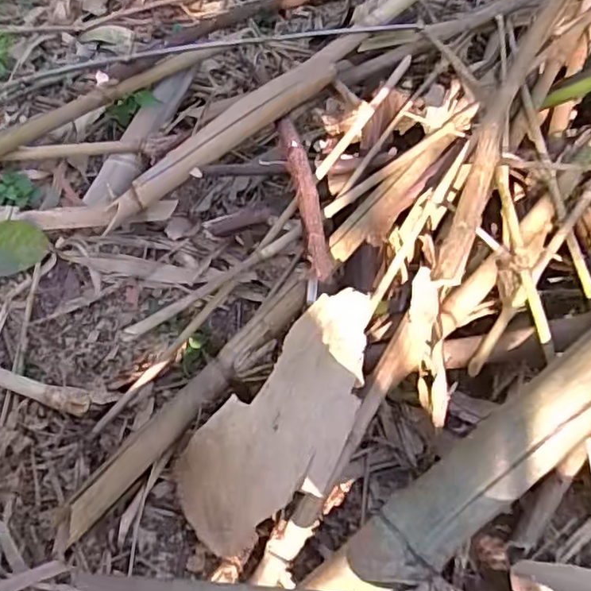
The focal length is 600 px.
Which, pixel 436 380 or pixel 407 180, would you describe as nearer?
pixel 436 380

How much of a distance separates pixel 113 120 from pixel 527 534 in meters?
0.663

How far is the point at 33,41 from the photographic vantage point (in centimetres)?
89.3

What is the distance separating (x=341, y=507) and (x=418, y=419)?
0.386 feet

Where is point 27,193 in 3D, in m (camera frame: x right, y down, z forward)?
(-0.341, -0.128, 0.717)

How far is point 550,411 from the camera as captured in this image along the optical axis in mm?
543

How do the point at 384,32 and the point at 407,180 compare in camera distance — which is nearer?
the point at 407,180

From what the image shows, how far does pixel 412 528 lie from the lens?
532mm

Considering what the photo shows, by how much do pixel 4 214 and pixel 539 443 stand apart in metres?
0.598

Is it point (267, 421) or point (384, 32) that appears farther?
point (384, 32)

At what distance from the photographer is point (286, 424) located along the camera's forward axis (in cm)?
54.7

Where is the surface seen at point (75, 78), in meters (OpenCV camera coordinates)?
(-0.335, -0.330, 0.841)

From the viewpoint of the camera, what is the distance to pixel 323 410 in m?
0.558

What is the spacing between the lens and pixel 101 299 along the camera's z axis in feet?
2.251

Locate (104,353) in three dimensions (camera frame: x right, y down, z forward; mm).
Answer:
(-212, 63, 661)

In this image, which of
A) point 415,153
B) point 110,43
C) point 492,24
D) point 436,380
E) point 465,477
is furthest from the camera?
point 110,43

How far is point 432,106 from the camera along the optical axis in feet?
2.301

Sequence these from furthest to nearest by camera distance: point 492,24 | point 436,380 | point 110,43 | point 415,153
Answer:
1. point 110,43
2. point 492,24
3. point 415,153
4. point 436,380

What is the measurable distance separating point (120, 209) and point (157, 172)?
61 mm

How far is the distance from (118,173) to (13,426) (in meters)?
0.323

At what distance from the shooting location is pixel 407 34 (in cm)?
76.1

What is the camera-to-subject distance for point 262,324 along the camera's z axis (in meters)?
0.591

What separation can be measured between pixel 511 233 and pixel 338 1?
624 mm
